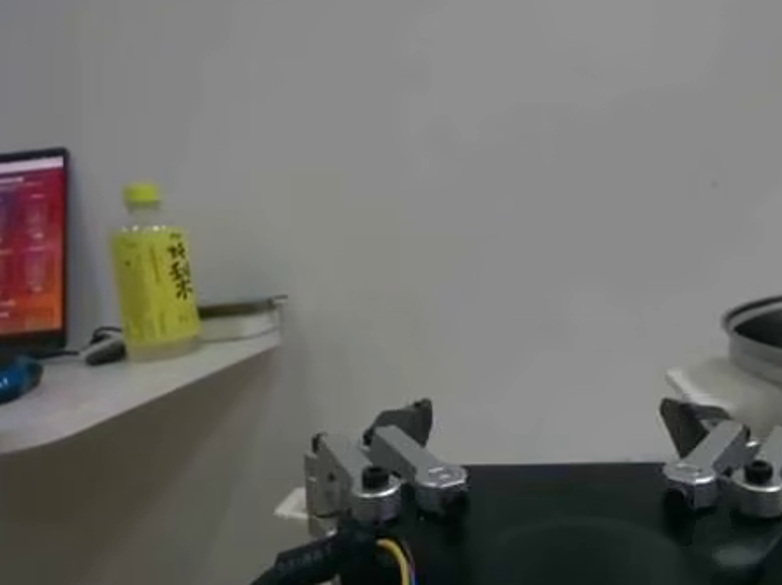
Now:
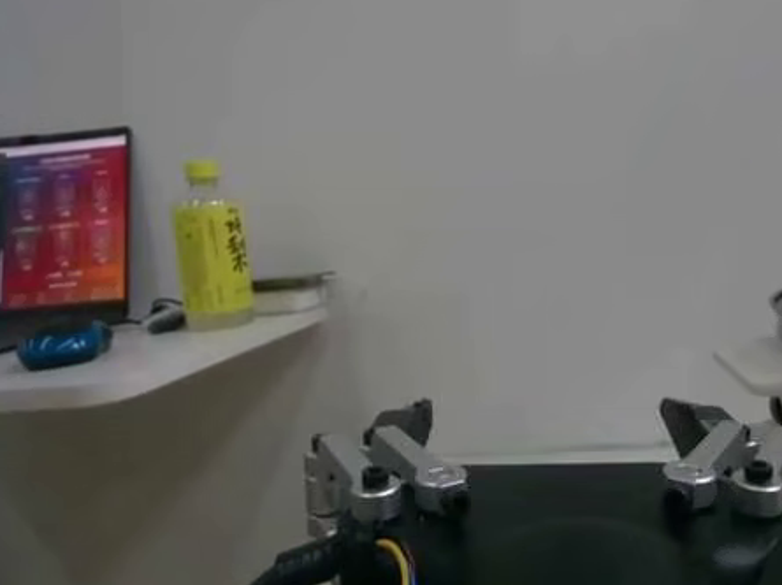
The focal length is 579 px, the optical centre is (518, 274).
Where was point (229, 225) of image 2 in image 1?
[171, 251]
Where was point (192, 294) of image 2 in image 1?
[132, 323]
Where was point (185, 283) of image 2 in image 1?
[124, 312]
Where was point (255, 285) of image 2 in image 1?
[201, 311]
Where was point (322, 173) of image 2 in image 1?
[273, 193]
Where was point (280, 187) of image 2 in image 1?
[229, 208]
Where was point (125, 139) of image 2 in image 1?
[62, 161]
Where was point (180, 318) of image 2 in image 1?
[120, 349]
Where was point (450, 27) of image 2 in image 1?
[402, 44]
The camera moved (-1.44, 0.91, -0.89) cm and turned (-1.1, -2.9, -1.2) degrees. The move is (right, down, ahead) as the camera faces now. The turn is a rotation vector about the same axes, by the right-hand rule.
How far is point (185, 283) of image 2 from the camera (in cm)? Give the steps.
Same point in image 1: (124, 312)
Lens distortion: small
Without the rotation = (124, 312) rotated by (1.1, 2.9, 1.2) degrees = (165, 292)
Disparity in x = 165 - 185 = -20 px
Pixels from centre = 165 - 518 = -353 px
Depth = (focal length * move right - pixels from centre * move ahead) / disparity = (579 * (-1.44) - (-353) * (-0.89)) / (-20) = (-833.76 - 314.17) / (-20) = -1147.93 / (-20) = 57.4 cm
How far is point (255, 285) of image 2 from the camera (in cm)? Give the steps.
Same point in image 1: (201, 311)
Lens distortion: small
Without the rotation = (201, 311) rotated by (1.1, 2.9, 1.2) degrees = (238, 293)
Disparity in x = 238 - 255 = -17 px
Pixels from centre = 238 - 518 = -280 px
Depth = (focal length * move right - pixels from centre * move ahead) / disparity = (579 * (-1.44) - (-280) * (-0.89)) / (-17) = (-833.76 - 249.2) / (-17) = -1082.96 / (-17) = 63.7 cm
